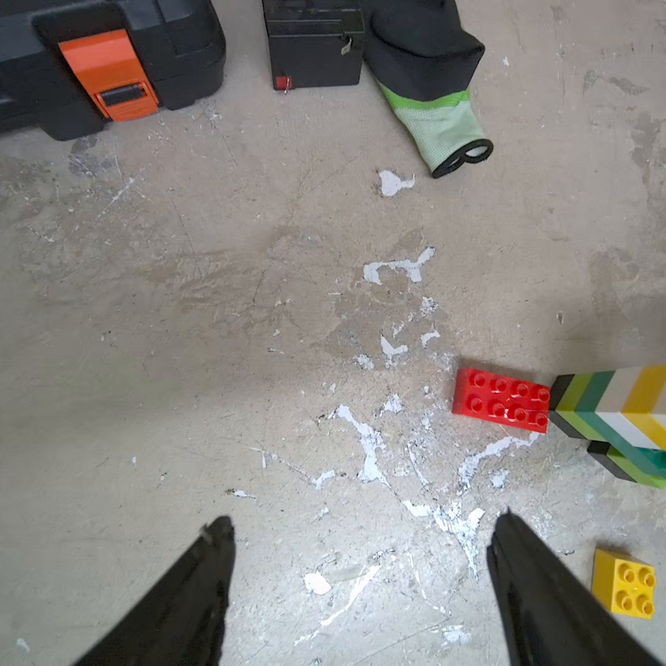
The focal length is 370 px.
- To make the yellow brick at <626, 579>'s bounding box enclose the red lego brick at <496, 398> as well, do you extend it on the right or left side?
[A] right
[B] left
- [B]
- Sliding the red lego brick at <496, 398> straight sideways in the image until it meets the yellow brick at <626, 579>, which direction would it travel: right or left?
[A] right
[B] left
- [A]
